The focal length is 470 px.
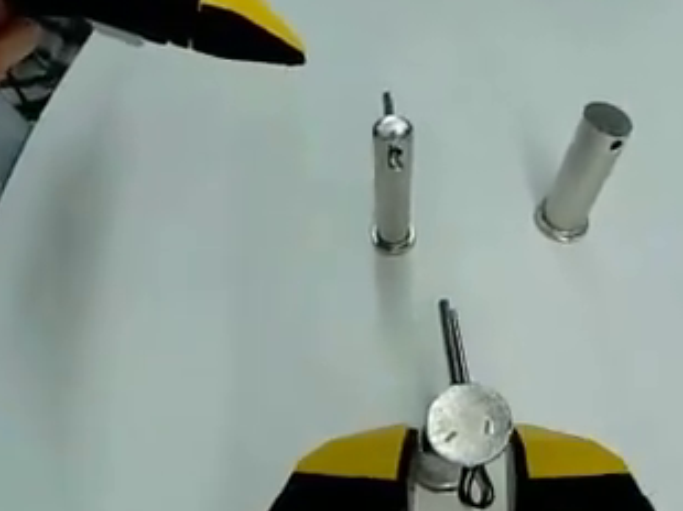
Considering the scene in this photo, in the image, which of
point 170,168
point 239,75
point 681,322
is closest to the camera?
point 681,322

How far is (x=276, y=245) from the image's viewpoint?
0.662 ft

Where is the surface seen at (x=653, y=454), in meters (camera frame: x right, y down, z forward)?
(0.112, 0.079, 0.135)

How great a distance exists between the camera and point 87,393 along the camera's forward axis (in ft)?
0.56

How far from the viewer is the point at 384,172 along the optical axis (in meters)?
0.16

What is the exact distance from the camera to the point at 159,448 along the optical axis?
158 millimetres

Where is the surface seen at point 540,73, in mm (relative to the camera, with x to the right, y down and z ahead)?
(121, -114, 255)

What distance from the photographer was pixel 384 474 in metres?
0.09

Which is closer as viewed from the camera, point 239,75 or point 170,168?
point 170,168

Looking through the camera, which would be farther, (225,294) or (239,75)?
(239,75)

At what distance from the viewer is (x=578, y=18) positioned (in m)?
0.29

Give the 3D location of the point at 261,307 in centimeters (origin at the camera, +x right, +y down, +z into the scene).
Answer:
(-3.3, 2.1, 18.7)

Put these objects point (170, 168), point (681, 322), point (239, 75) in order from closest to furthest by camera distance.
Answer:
point (681, 322) < point (170, 168) < point (239, 75)

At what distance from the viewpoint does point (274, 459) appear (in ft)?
0.50

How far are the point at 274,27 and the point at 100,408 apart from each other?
0.16 m

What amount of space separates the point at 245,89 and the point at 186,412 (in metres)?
0.18

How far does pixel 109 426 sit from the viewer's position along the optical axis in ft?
0.54

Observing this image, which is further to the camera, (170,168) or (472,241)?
(170,168)

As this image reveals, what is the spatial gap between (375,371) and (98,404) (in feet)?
0.38

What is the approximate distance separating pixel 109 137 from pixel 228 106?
3.09 inches

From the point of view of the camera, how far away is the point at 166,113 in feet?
0.85

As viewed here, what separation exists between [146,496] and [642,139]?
11.82 inches

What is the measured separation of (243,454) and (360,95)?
7.58 inches
